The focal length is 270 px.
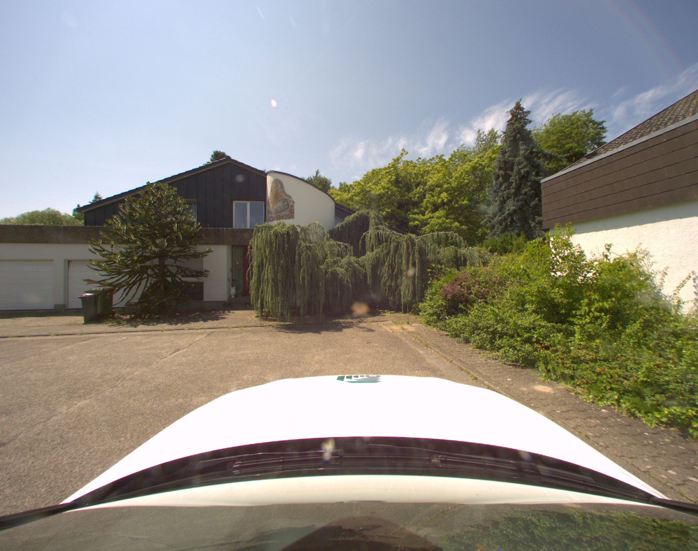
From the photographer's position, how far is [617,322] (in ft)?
14.0

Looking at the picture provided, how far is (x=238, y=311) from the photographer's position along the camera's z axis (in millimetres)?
11274

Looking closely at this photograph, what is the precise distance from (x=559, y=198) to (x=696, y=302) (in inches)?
145

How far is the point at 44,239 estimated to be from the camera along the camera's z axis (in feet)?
37.8

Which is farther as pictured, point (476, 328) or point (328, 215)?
point (328, 215)

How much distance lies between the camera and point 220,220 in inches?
548

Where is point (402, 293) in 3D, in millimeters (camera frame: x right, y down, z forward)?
(1998, 650, 9930)

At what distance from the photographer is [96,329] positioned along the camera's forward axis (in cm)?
857

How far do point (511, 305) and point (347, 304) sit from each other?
18.0 feet

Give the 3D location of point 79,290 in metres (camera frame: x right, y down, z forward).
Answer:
(-11.58, 0.63, 11.90)

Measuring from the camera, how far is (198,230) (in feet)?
39.8

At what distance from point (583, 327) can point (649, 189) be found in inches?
148

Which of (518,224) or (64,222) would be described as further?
(64,222)

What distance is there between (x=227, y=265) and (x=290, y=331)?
262 inches

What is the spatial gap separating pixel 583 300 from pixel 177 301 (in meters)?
12.5

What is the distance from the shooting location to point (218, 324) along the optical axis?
8.77 meters

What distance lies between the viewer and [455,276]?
7.53 meters

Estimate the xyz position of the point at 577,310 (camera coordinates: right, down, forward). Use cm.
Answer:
(383, 58, 445)

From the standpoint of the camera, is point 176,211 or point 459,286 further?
point 176,211

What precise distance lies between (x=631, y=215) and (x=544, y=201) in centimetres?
225

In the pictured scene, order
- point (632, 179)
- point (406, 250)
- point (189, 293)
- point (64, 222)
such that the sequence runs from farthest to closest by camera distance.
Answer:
point (64, 222), point (189, 293), point (406, 250), point (632, 179)

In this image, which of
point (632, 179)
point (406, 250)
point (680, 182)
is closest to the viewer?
point (680, 182)

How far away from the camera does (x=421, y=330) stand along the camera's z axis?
704cm
